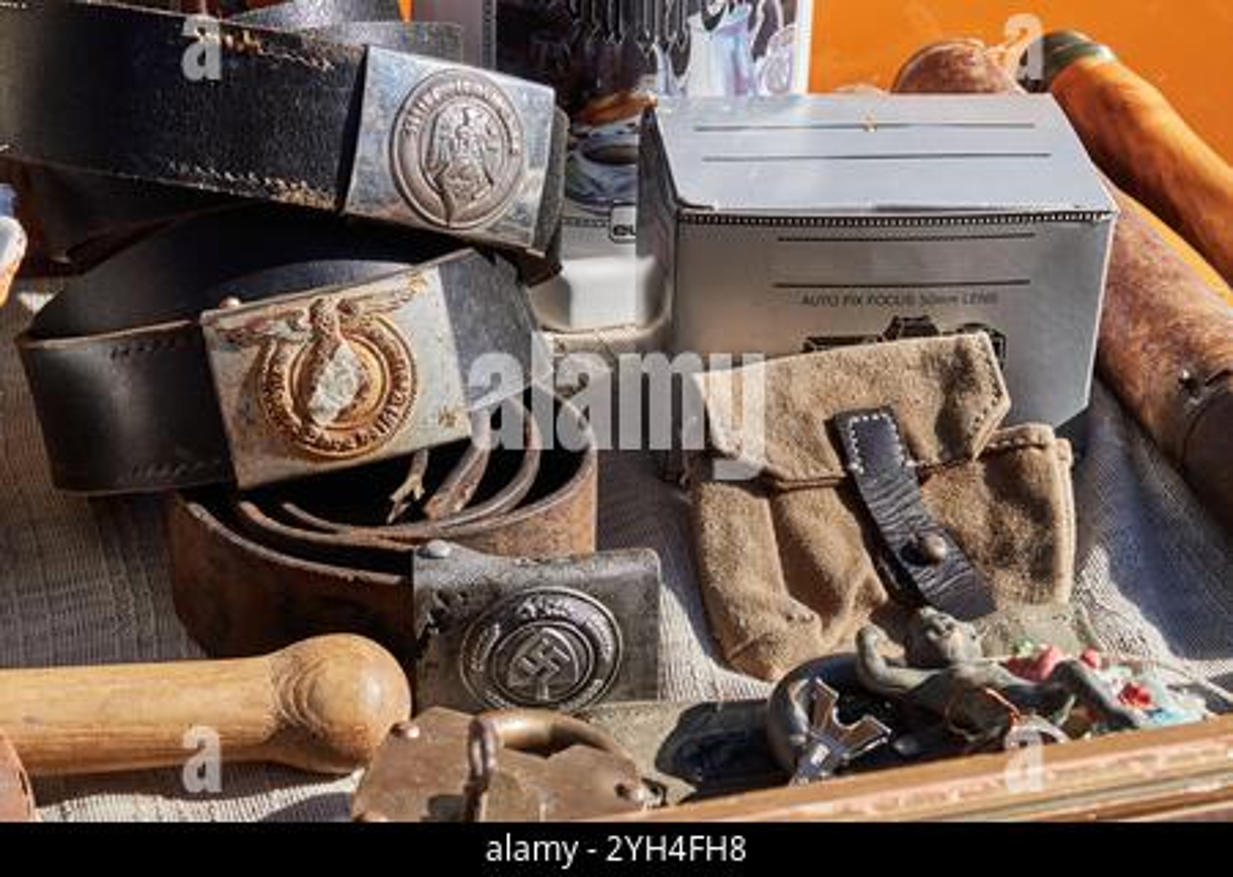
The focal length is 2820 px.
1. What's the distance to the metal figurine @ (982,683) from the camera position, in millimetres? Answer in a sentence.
It's roughly 661 millimetres from the lens.
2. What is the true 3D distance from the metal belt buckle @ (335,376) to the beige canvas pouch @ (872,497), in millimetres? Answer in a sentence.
I'd say 154 millimetres.
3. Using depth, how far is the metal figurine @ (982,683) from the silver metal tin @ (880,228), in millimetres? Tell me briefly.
roughly 167 millimetres
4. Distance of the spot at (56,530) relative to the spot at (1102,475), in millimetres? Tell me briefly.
Around 297 millimetres, point to point.
